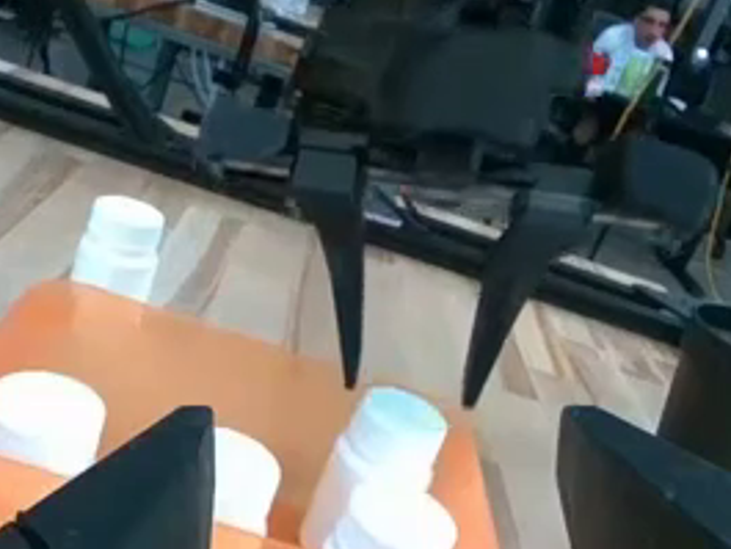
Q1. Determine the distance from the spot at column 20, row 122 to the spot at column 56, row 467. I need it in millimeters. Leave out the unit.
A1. 536

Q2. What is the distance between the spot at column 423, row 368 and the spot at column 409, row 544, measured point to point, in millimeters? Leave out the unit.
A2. 300

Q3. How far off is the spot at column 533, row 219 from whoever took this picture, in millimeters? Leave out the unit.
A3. 319

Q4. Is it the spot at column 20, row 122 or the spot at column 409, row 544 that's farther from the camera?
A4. spot at column 20, row 122

